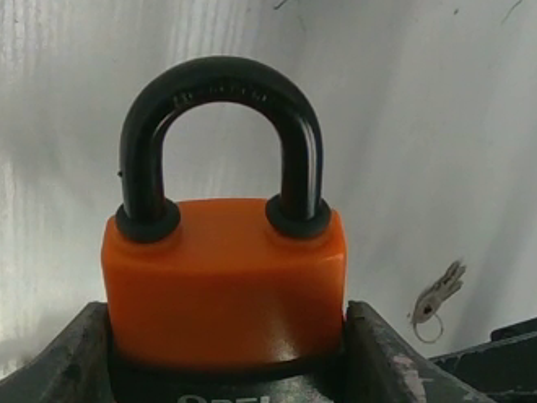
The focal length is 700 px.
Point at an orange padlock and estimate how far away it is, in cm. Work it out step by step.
Location: (223, 268)
Edges: (104, 242), (344, 242)
Apparent size = 344 - 104 = 240 px
True size: about 4.0 cm
Depth = focal length * true size / apparent size = 700 * 4.0 / 240 = 11.7 cm
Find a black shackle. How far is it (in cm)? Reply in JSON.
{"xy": [218, 78], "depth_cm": 10.0}
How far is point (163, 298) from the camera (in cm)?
11.8
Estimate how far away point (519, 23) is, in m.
0.335
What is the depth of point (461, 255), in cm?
42.4
